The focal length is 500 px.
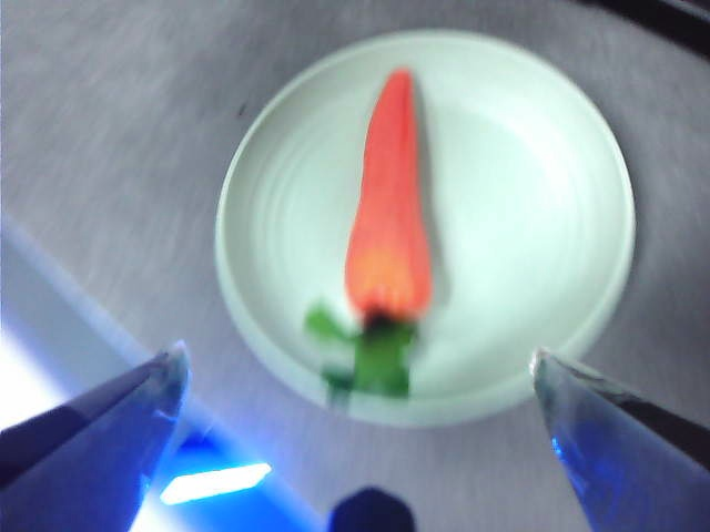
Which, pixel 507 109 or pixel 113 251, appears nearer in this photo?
pixel 507 109

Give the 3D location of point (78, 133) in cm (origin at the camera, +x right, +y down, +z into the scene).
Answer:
(-18.5, -8.5, 32.5)

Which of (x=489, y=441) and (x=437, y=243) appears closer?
(x=489, y=441)

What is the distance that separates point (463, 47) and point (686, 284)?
0.522 ft

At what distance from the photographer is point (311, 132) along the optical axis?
28.5 cm

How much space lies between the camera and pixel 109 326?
0.29 m

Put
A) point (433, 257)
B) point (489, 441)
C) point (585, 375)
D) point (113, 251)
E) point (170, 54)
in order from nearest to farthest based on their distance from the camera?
point (585, 375)
point (489, 441)
point (433, 257)
point (113, 251)
point (170, 54)

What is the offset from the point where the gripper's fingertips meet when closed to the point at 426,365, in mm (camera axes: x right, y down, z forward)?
(31, 25, 116)

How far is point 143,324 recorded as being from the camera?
287 millimetres

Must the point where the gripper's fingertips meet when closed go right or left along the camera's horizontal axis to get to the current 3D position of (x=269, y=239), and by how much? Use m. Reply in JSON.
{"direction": "left", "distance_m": 0.052}

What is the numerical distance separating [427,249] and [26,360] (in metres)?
0.25

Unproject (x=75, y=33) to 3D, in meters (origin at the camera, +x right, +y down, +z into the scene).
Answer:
(-0.198, -0.159, 0.345)

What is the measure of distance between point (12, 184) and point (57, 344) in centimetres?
11.4

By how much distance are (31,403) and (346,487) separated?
0.646 feet

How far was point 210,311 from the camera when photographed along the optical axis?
0.28 meters

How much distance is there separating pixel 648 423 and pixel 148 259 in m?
0.28

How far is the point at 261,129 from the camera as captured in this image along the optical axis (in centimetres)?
27.1

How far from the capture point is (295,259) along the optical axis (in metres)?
0.27

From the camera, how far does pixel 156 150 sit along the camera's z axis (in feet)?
1.02

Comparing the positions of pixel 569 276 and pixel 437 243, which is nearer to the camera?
pixel 569 276

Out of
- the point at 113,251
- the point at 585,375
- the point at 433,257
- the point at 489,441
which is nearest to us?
the point at 585,375

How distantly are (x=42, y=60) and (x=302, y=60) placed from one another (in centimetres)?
19.0

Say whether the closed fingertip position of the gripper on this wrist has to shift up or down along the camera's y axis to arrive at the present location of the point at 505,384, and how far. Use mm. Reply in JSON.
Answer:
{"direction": "down", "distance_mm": 30}

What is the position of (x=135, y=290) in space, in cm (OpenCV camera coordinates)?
(-13.3, 1.5, 29.3)

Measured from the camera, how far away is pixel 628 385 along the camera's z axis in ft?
0.76

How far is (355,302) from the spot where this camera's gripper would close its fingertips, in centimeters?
9.1

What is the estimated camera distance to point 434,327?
253 mm
